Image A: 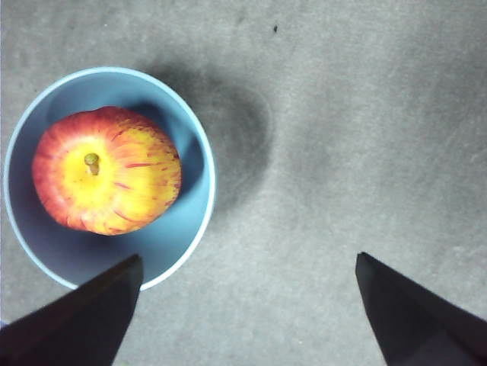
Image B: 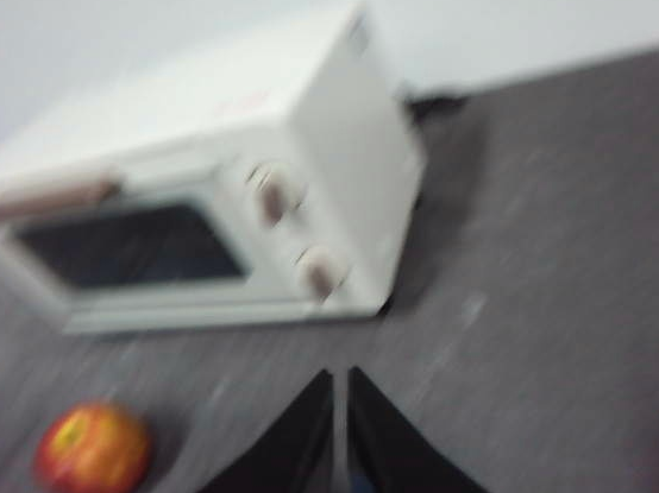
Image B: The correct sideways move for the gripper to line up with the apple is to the left.
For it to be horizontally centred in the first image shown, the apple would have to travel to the right.
